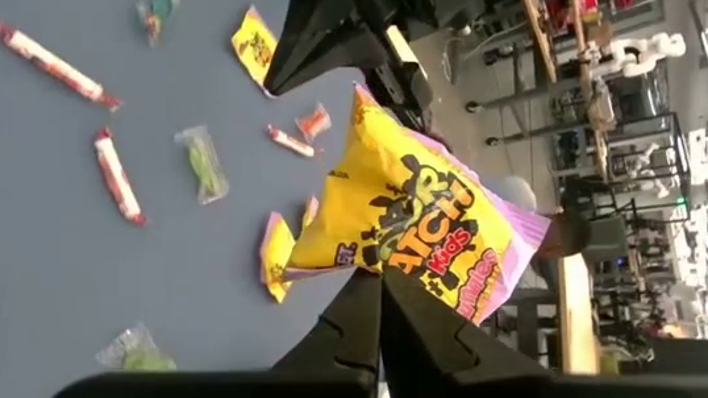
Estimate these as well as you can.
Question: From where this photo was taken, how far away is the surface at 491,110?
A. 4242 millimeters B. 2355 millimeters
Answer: A. 4242 millimeters

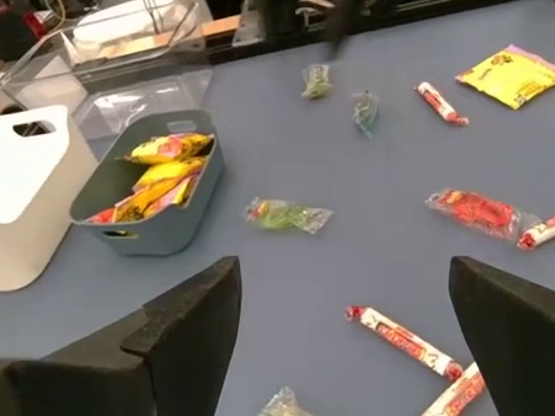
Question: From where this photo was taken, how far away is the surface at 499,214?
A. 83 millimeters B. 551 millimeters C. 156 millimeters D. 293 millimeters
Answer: D. 293 millimeters

